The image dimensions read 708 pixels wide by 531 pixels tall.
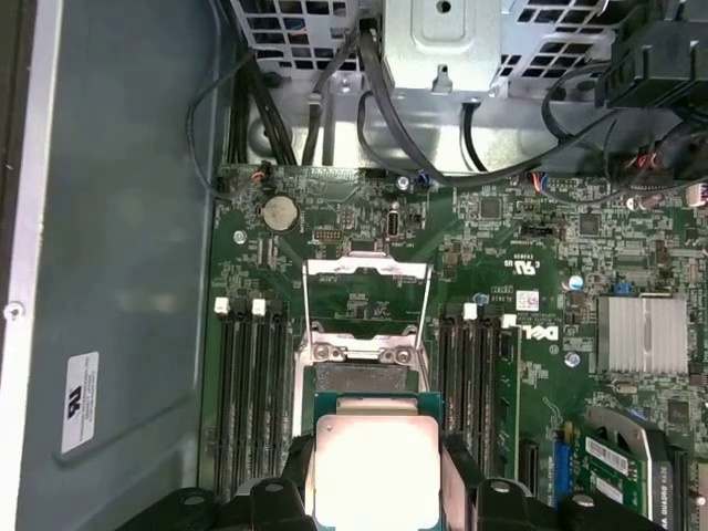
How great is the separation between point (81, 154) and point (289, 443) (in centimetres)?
18.4

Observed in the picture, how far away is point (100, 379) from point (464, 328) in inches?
7.03

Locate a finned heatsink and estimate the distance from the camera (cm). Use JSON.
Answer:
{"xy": [648, 331], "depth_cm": 23.9}

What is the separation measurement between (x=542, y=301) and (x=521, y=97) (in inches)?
5.10

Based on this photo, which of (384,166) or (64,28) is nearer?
(64,28)

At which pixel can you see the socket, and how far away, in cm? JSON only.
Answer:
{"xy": [365, 378], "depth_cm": 24.7}

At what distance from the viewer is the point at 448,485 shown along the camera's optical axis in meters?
0.134

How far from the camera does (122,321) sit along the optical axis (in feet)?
0.548

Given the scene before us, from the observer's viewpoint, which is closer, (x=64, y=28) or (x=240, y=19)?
(x=64, y=28)

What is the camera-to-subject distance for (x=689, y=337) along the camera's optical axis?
250 mm

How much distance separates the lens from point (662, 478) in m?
0.178

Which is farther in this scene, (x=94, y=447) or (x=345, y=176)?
(x=345, y=176)

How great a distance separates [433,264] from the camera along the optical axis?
0.255 meters

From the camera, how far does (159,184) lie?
193mm

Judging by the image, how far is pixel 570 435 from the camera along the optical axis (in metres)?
0.236

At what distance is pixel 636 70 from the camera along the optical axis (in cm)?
18.6

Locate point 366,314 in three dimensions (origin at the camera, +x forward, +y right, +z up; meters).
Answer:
(0.254, 0.009, -0.026)

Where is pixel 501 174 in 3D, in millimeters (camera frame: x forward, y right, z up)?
(250, 85, 55)

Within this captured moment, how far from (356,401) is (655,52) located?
0.191 metres

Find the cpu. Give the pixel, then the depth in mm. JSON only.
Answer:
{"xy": [374, 471], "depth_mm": 146}
